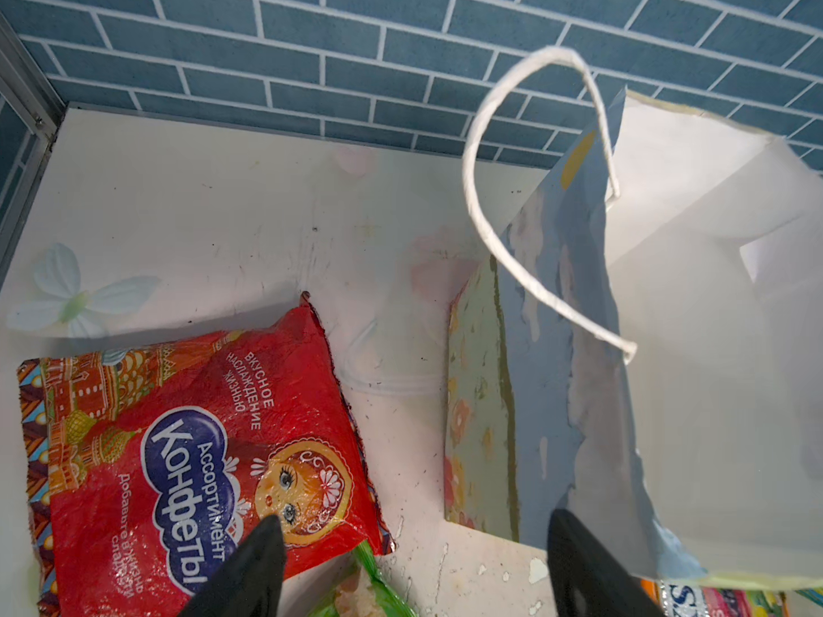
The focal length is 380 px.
Say the move that gets the fingers lined up with the green packet at (359, 596).
Left: 43mm; down: 229mm

left or right of the gripper, the red bag at (181, 438)?
Left

The green packet at (359, 596): how far in front of the fingers, along the direction the hand points?
Roughly 101mm

Moving forward 280mm along where it's aimed, does the hand stay short of the red bag at (181, 438)?
No

